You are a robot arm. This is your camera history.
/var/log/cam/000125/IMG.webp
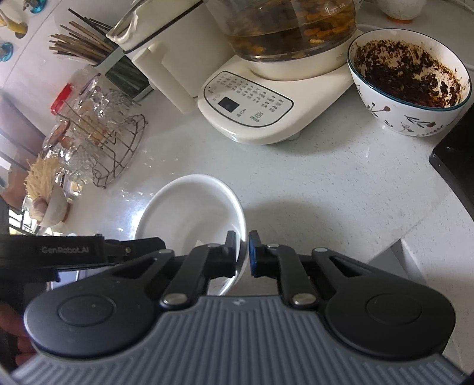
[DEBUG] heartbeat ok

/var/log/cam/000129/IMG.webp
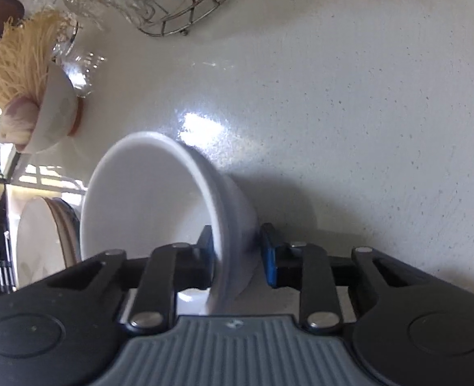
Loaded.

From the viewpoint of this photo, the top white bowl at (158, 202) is 17.2cm away.
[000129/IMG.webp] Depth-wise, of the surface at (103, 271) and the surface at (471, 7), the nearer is the surface at (103, 271).
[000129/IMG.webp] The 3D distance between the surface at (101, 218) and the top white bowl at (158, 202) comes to 3.6cm.
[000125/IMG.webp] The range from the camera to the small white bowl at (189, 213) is 18.6cm.
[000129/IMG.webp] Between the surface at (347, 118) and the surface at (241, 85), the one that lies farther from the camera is the surface at (241, 85).
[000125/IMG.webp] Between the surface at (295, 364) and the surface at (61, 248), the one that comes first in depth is the surface at (295, 364).
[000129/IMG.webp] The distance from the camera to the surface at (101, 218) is 16.0cm.
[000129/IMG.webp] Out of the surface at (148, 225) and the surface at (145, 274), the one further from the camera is the surface at (148, 225).
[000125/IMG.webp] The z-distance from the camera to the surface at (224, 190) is 15.0cm.
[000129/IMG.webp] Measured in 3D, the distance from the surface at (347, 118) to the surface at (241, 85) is 7.8cm.
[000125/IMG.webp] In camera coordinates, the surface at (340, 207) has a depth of 16.6cm.
